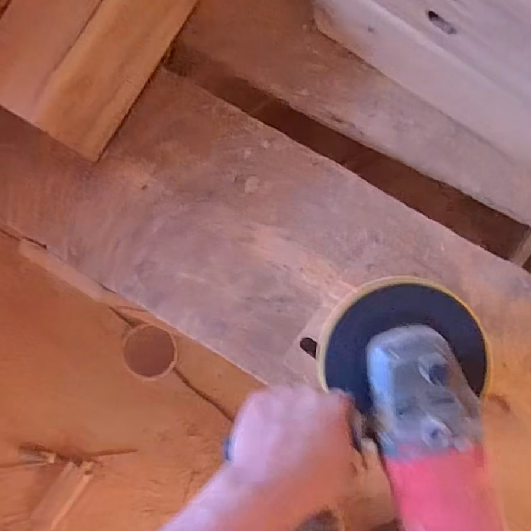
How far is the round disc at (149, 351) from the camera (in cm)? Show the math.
Opposite edges: (149, 324), (149, 380)
Physical size ~ 16.7 cm
Size in the image = 380 - 324 = 56 px
Focal length ~ 430 px
Depth = focal length * physical size / size in the image = 430 * 16.7 / 56 = 128.2 cm
